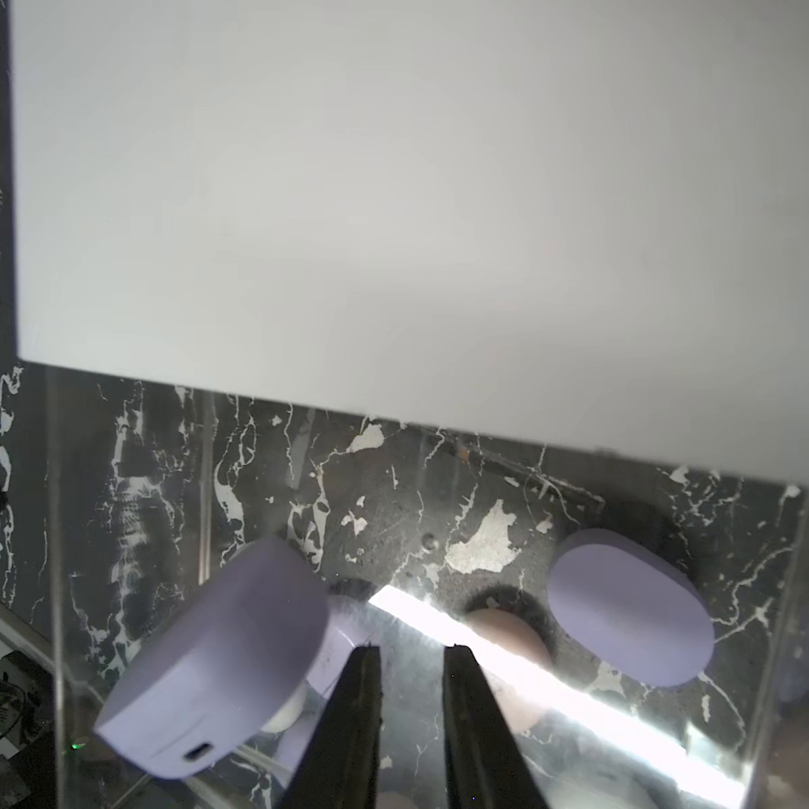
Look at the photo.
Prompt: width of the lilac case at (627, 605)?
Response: 4.2 cm.

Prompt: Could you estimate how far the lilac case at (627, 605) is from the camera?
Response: 16.8 cm.

